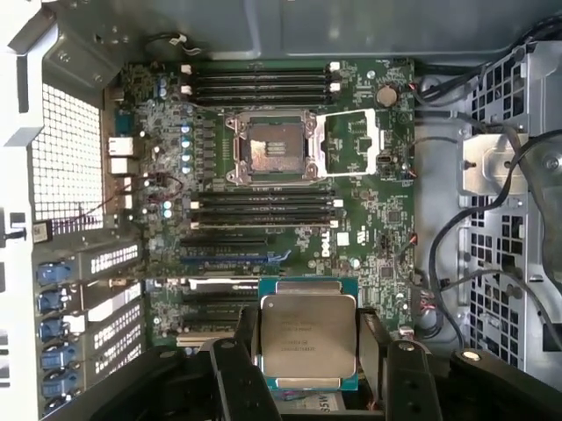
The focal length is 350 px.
**Which sits in front relative to the camera, the spot at pixel (368, 39) or the cpu at (307, 335)?**
It looks like the cpu at (307, 335) is nearer.

**From the viewpoint of this shot, is the spot at pixel (173, 210) under 60 cm away? (Y/N)**
Y

**How far off is the spot at pixel (255, 39) from the cpu at (307, 335) (cm)?**
Around 27.6 cm, point to point.

**the depth at the spot at pixel (255, 106) (cm)?**
The spot at pixel (255, 106) sits about 35.8 cm away.

**Does the spot at pixel (255, 39) sit beyond the 51 cm mark from the camera? (Y/N)**
N

**Say the depth of the spot at pixel (342, 264). In cm, please.**
The depth is 36.5 cm.

